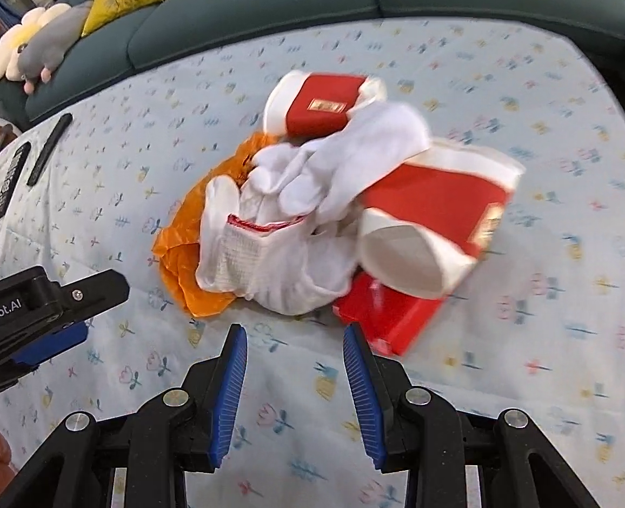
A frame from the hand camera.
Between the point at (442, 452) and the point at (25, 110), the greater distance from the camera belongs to the point at (25, 110).
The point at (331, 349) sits 7.8 inches from the camera.
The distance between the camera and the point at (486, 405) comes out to 6.3 inches.
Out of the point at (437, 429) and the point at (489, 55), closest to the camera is the point at (437, 429).
